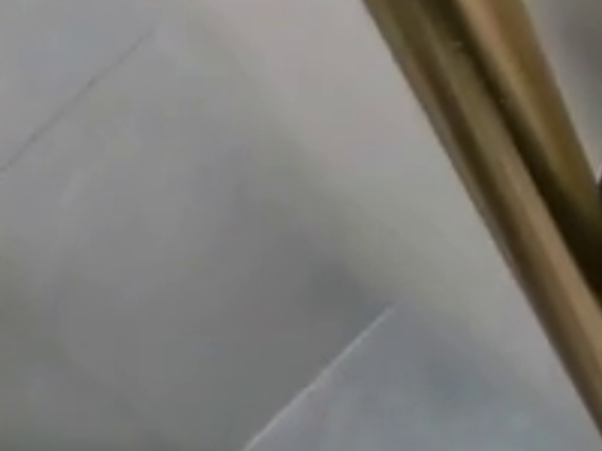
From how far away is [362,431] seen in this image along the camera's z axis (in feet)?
2.834

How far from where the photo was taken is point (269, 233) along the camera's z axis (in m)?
0.763

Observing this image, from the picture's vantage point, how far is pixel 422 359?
0.866 meters

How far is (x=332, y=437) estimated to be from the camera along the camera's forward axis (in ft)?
2.866

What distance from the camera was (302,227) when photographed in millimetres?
774
